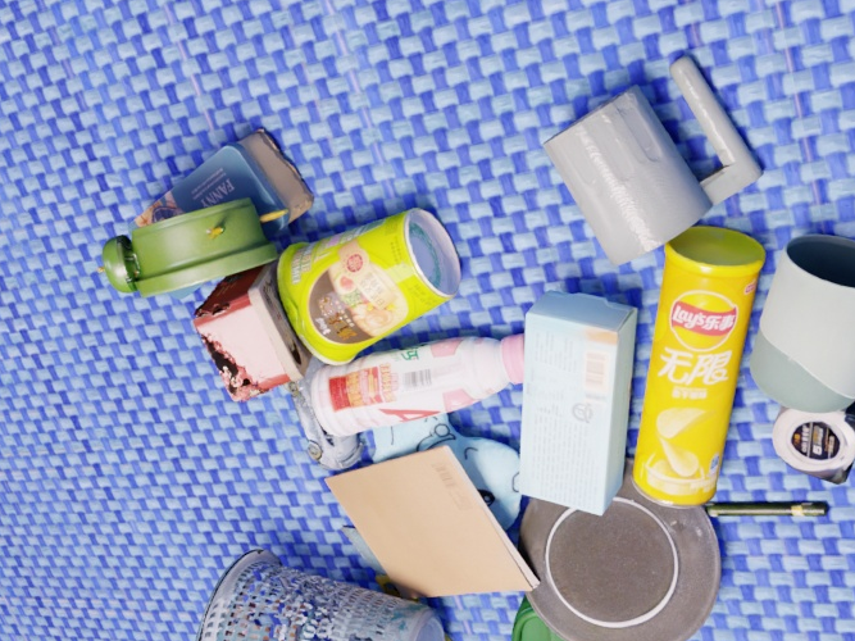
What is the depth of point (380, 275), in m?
0.922
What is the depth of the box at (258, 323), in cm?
100.6
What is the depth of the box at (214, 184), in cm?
104.5
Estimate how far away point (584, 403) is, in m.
0.909
